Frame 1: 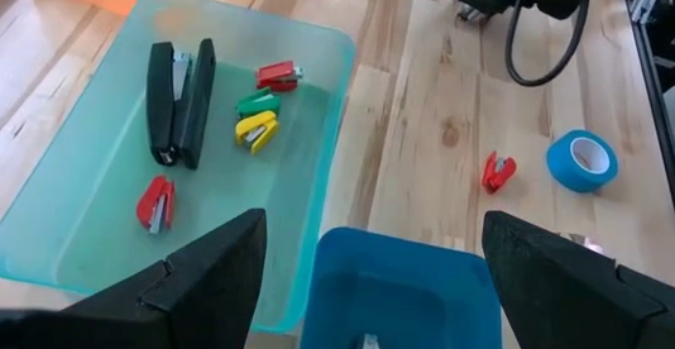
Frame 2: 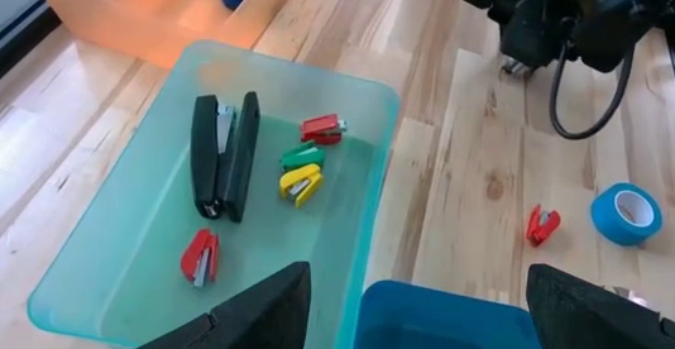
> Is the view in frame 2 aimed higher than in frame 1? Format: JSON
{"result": "yes"}
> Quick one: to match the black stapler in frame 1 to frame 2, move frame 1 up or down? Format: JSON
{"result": "down"}
